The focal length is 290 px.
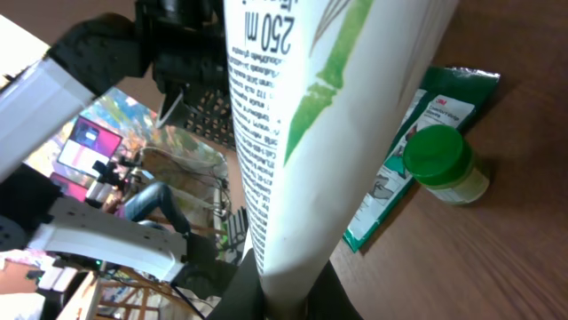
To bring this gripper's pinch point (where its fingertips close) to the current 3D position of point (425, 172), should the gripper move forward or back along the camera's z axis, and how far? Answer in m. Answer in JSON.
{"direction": "forward", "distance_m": 0.212}

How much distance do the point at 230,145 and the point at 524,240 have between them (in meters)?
0.521

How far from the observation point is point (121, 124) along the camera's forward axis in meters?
2.422

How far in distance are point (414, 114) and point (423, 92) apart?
41mm

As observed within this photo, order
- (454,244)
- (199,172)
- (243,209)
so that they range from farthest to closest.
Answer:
(199,172) → (243,209) → (454,244)

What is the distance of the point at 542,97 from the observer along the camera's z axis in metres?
0.335

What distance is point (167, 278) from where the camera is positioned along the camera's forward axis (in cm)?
46.0

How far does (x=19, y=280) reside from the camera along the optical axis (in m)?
2.376

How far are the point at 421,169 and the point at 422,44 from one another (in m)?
0.294

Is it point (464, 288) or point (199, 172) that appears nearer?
point (464, 288)

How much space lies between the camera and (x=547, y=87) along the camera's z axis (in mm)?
336

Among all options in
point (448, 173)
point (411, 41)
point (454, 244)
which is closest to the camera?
point (411, 41)

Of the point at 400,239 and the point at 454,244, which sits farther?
the point at 400,239

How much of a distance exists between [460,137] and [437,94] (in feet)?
0.528

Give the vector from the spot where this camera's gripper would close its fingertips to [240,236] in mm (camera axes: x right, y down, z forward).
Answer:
(-93, 137, 551)

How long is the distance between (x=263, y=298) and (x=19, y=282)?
10.849ft

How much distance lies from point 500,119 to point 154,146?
263.6 centimetres

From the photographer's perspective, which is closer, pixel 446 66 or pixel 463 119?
pixel 463 119

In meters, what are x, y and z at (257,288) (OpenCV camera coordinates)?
(-0.006, 0.032, 0.071)

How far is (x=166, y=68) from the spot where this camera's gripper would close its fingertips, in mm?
270

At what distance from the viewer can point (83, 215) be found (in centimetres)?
40.3

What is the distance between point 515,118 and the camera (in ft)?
1.133

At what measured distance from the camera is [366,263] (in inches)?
15.95

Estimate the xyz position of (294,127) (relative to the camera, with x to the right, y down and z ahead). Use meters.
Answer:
(0.003, -0.006, 0.057)

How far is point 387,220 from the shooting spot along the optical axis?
0.411 meters

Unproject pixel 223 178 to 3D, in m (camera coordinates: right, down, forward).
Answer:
(-0.561, 0.184, 2.782)

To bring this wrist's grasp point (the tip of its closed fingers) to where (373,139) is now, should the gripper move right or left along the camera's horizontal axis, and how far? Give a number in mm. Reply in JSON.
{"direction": "right", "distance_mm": 19}
